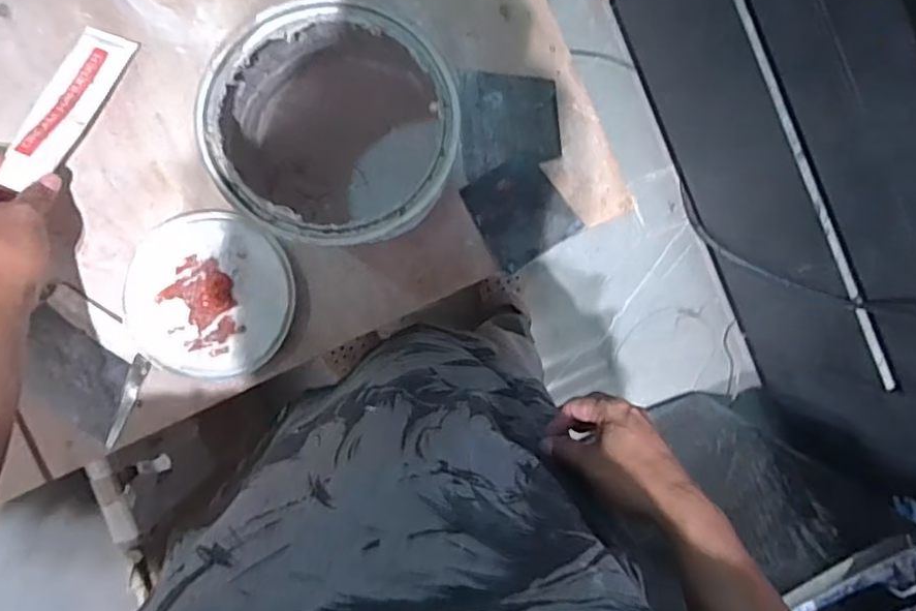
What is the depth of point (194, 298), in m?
0.566
